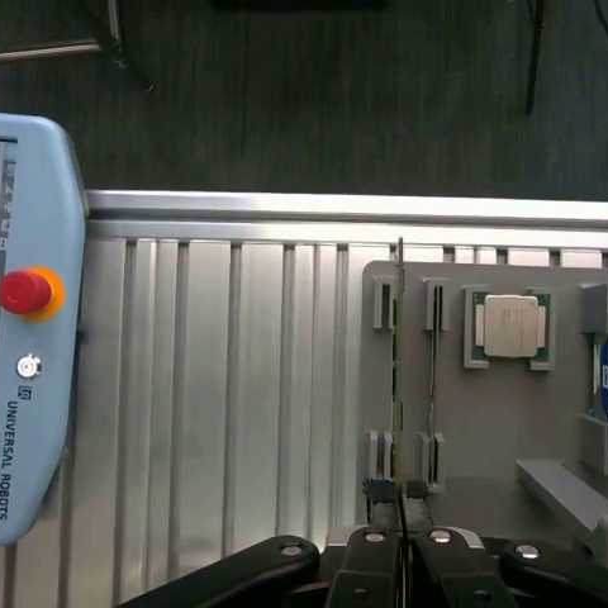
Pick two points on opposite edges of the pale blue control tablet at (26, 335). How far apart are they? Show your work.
Actual size ≈ 28.5 cm
Endpoints: (26, 117), (26, 531)
Size in pixels = 531 − 117 = 414 px
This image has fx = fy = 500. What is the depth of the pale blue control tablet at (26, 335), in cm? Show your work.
Distance from the camera = focal length × actual size ÷ size in pixels = 500 × 28.5 ÷ 414 = 34.4 cm
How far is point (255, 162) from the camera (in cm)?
122.5
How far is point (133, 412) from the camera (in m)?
0.37
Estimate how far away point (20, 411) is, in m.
0.34
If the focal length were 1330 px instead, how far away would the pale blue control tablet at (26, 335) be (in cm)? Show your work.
Distance from the camera = focal length × actual size ÷ size in pixels = 1330 × 28.5 ÷ 414 = 91.6 cm
